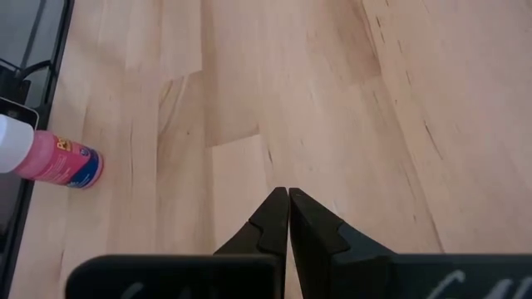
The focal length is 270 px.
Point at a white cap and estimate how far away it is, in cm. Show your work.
Pixel: (15, 129)
Edge pixels: (17, 120), (17, 166)
Apparent span = 166 − 120 = 46 px
Actual span ≈ 3.3 cm
Distance from the camera = focal length × actual span ÷ apparent span = 270 × 3.3 ÷ 46 = 19.4 cm
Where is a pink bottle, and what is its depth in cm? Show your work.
Pixel: (45, 158)
Edge pixels: (37, 179), (54, 134)
Apparent span = √((54 − 37)² + (179 − 134)²) = 48 px
Actual span ≈ 3.6 cm
Distance from the camera = focal length × actual span ÷ apparent span = 270 × 3.6 ÷ 48 = 20.2 cm
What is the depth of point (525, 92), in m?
0.153
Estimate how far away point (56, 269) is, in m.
0.219
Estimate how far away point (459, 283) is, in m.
0.036
